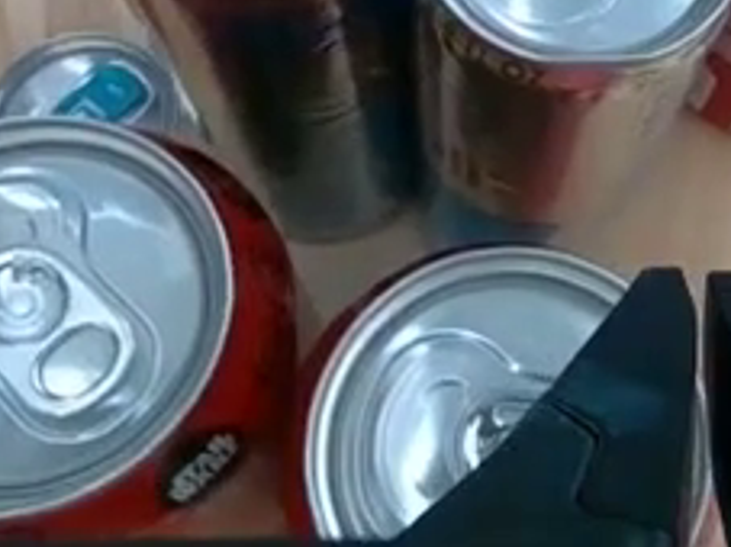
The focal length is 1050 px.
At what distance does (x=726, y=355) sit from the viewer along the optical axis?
0.088 meters

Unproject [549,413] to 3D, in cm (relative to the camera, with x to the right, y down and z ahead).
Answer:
(1.3, 1.0, 7.4)

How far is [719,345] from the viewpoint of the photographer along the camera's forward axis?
3.51 inches

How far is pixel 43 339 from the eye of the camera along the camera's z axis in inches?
6.12

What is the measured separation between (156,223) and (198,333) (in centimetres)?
1.7

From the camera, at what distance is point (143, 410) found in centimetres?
15.1

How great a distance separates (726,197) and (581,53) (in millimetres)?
145

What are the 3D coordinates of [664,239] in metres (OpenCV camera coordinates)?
(0.081, -0.008, 0.275)

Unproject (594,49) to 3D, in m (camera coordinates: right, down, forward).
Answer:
(0.033, -0.033, 0.148)

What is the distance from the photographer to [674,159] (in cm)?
28.1

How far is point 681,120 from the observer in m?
0.285

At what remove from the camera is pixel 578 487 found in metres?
0.064

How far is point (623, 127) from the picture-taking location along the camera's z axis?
6.71 inches

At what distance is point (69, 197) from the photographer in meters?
0.161
